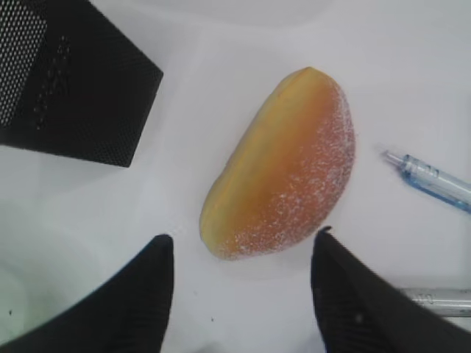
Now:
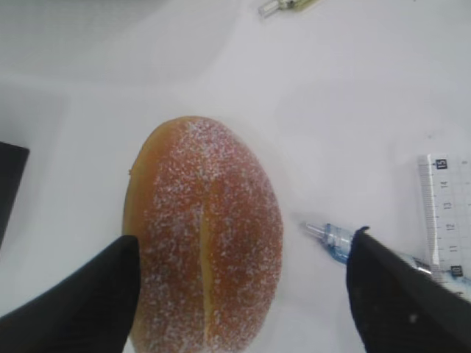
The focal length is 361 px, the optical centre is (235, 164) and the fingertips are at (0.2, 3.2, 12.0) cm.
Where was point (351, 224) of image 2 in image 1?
[425, 156]
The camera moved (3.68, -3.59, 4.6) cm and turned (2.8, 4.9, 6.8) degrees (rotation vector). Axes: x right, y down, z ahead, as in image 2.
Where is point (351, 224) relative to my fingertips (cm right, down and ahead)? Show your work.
Same point in image 1: (425, 156)
Lens distortion: small
Corrected for the turn = (425, 156) rotated by (-2.8, -4.9, -6.8) degrees = (386, 154)
Shift in y = 154 - 224 = -70 px
Pixels from centre = 154 - 164 = -10 px
Depth = (focal length × move down - pixels from centre × move ahead) / shift = (361 × (-3.59) - (-10) × 4.6) / (-70) = (-1295.99 - (-46)) / (-70) = -1249.99 / (-70) = 17.9 cm
Right of the camera = (x - centre x) × depth / focal length = (351 - 235) × 17.9 / 361 = 5.8 cm
Down from the camera = (y - centre y) × depth / focal length = (224 - 164) × 17.9 / 361 = 3.0 cm
Offset = (right, down, depth) - fingertips = (5.8, 3.0, 17.9) - (0.2, 3.2, 12.0) = (5.6, -0.2, 5.9) cm
Between the fingers? no
